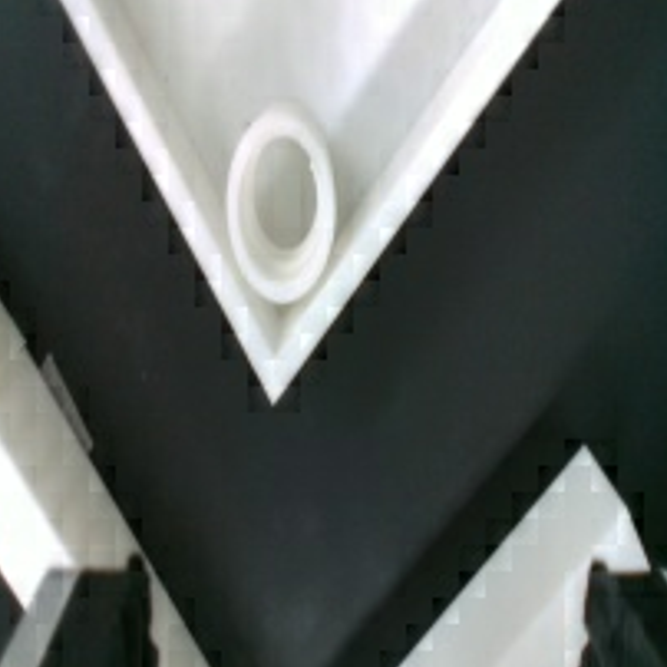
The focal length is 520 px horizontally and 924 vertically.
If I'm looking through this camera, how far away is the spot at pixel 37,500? 0.168m
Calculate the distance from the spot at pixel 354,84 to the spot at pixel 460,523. 0.105m
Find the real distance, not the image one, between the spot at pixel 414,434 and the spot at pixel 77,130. 0.134m
